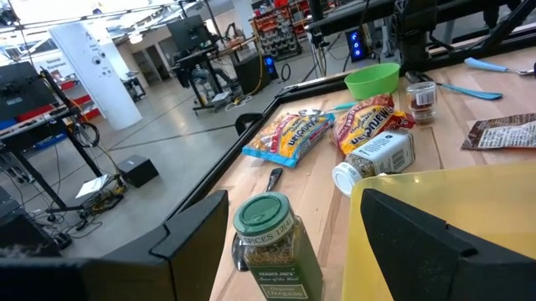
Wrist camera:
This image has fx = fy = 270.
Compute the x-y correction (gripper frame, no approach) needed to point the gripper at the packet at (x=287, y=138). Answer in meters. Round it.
Right 0.02 meters and down 0.08 meters.
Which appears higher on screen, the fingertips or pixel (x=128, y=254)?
The fingertips.
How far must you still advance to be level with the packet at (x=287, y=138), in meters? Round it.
0.35 meters.
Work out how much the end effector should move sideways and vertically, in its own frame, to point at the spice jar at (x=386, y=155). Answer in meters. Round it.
Right 0.13 meters and down 0.06 meters.
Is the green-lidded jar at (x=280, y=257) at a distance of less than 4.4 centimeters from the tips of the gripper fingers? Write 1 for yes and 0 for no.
0
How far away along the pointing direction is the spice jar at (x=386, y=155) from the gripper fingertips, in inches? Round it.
8 inches.
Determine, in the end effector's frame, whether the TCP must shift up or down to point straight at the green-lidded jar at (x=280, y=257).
Down.
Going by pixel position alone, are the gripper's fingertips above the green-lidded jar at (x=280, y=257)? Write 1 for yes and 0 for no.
1.
